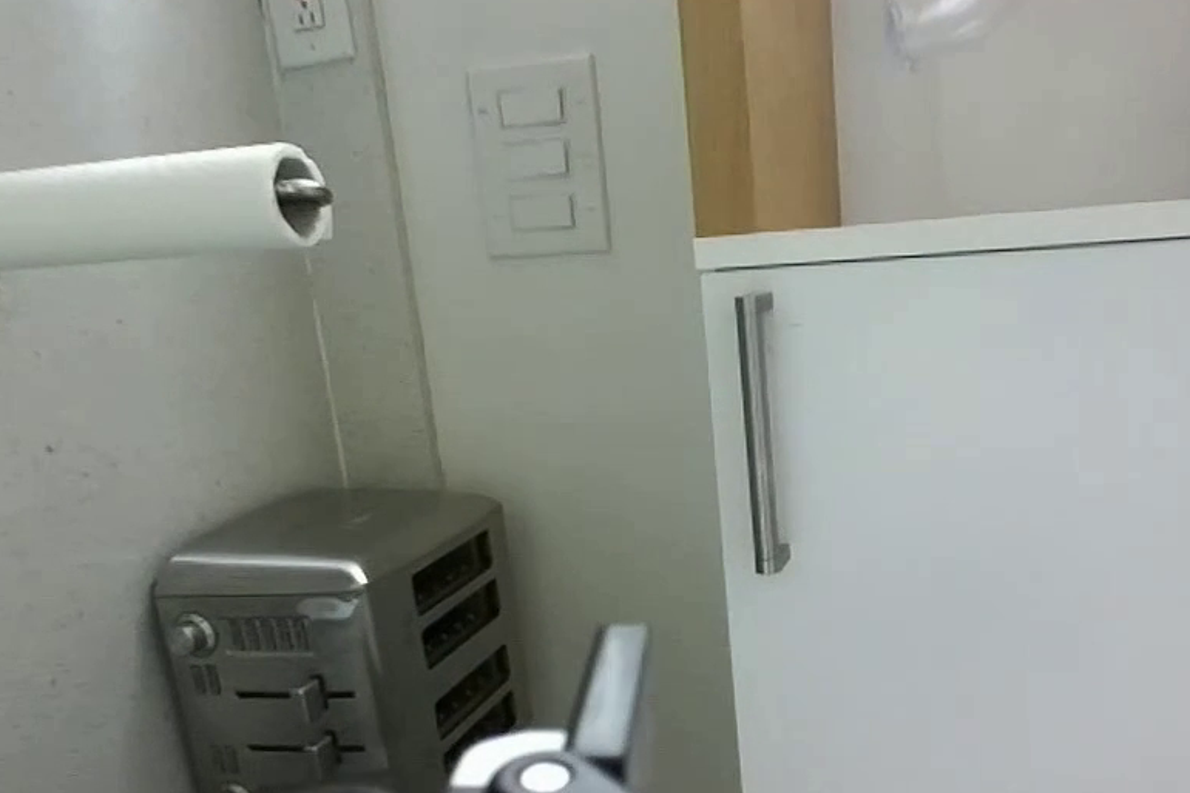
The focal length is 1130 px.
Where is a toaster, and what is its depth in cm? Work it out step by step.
Position in the image: (301, 659)
Edge pixels: (172, 686), (514, 612)
Apparent size = sqrt((514 - 172)^2 + (686 - 612)^2) = 350 px
Physical size: about 28.8 cm
Distance = focal length * physical size / apparent size = 1130 * 28.8 / 350 = 93.0 cm
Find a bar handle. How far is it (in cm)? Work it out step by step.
Position in the image: (758, 432)
Edge pixels: (753, 292), (772, 573)
Apparent size = sqrt((772 - 753)^2 + (573 - 292)^2) = 282 px
Physical size: about 17.1 cm
Distance = focal length * physical size / apparent size = 1130 * 17.1 / 282 = 68.5 cm
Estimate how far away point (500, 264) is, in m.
1.00
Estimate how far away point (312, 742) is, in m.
0.88
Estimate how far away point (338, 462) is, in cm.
110.3
